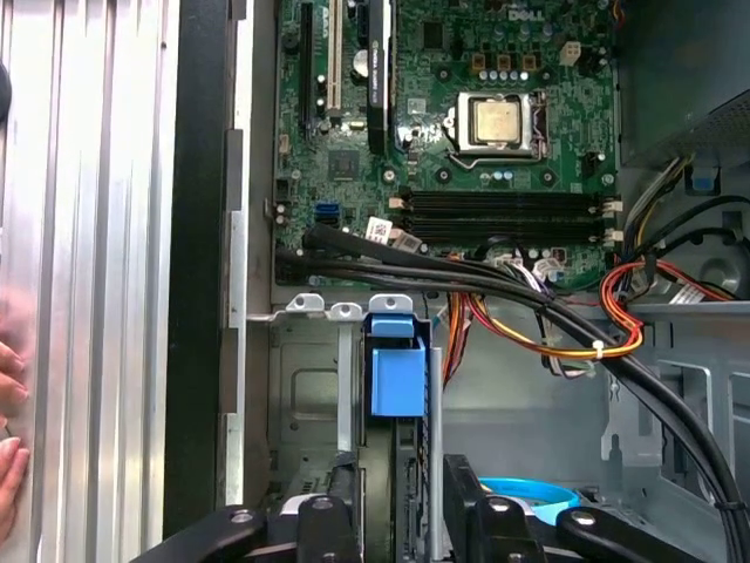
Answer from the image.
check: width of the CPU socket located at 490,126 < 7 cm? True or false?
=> true
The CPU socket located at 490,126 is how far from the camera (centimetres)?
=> Close to 32.6 cm.
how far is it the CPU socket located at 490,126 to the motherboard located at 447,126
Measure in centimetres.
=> Roughly 3.0 cm in a straight line.
